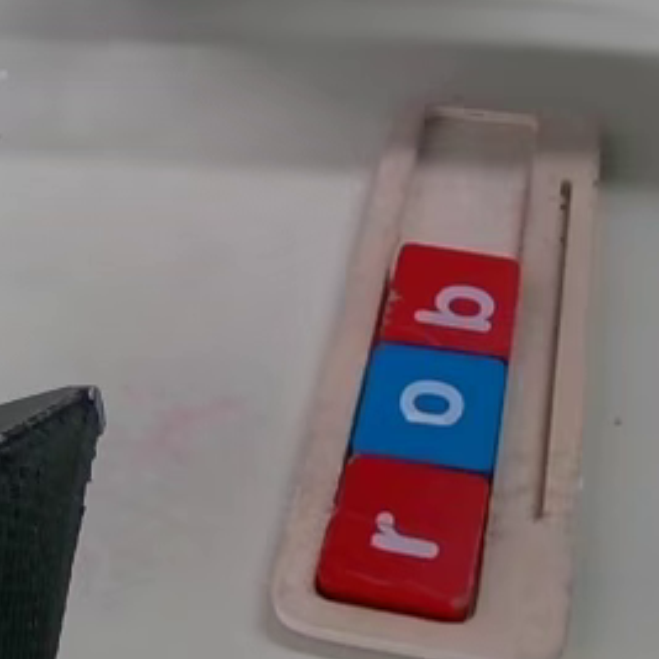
- object width the wooden tray (mm): 60
- the blue block at (430, 408) width estimate (mm): 31
- the red block at (403, 541) width (real) (mm): 30
